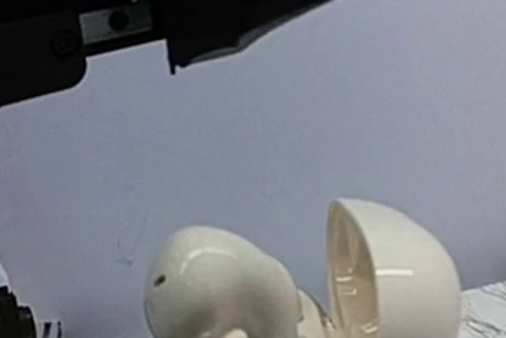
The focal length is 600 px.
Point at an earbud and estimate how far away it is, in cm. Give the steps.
Position in the image: (216, 284)
Opposite edges: (151, 274), (296, 328)
Span in pixels = √((296 − 151)² + (328 − 274)²) = 155 px
True span ≈ 1.8 cm
Depth = focal length × true span ÷ span in pixels = 600 × 1.8 ÷ 155 = 7.0 cm
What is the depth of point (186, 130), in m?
0.76
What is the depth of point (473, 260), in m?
0.89
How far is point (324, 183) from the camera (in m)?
0.81
